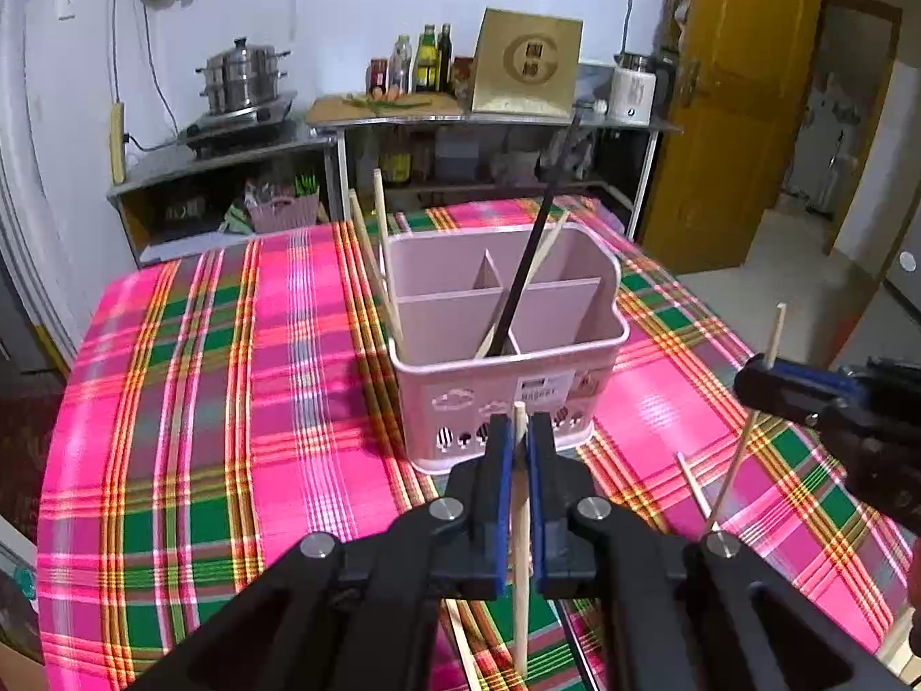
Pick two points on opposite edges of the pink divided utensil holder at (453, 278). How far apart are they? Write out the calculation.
Real size ≈ 15.1 cm
Edges: (391, 358), (626, 323)
Size in the image = √((626 - 391)² + (358 - 323)²) = 238 px
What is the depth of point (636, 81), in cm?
113.2
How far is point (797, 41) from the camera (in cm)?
125.1
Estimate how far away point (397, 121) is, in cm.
98.2
